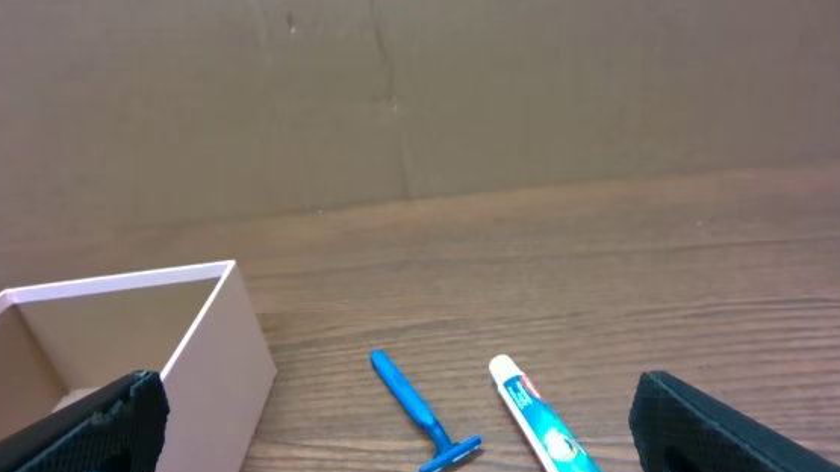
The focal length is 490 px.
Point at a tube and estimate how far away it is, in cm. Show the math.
Pixel: (545, 433)
Edge pixels: (529, 446), (560, 421)
Apparent span = √((560 − 529)² + (446 − 421)²) = 40 px
Physical span ≈ 2.2 cm
Distance from the camera = focal length × physical span / apparent span = 490 × 2.2 / 40 = 26.9 cm
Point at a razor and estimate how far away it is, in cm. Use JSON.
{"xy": [416, 413], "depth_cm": 30.4}
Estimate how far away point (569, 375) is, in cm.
33.3
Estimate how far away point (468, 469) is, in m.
0.28
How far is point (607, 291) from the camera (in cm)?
40.6
